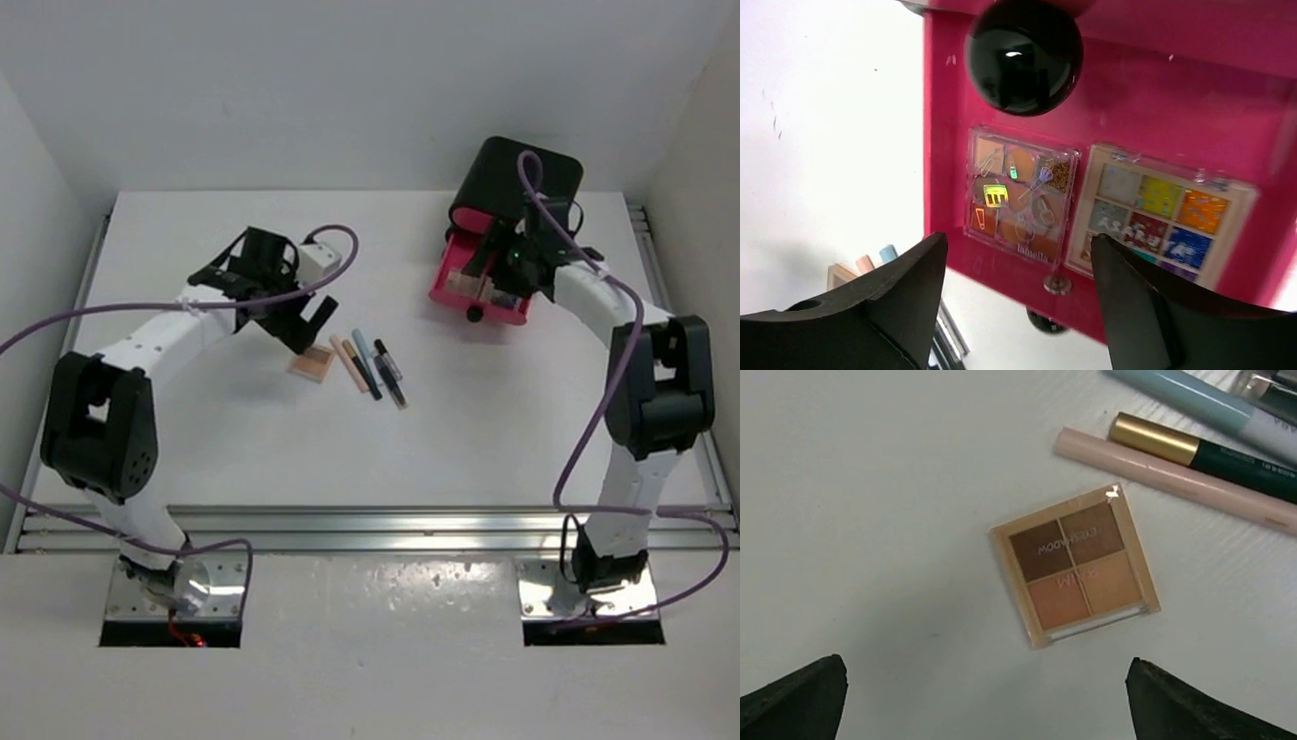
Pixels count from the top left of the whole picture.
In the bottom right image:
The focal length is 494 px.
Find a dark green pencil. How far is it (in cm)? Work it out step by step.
Location: (1280, 474)
Edge pixels: (1246, 486), (1256, 458)
Size in pixels = √((1256 − 1246)² + (486 − 458)²) = 30 px
Actual size ≈ 1.3 cm
Distance from the camera = focal length × actual size ÷ size in pixels = 494 × 1.3 ÷ 30 = 21.4 cm
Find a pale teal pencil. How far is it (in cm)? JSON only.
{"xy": [1192, 392], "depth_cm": 22.1}
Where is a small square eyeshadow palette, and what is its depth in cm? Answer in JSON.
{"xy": [1077, 565], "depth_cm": 24.9}
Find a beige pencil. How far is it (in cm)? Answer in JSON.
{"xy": [1192, 484], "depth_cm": 23.0}
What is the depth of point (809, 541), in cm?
27.3
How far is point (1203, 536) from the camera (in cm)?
24.1
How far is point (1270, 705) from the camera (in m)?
0.255
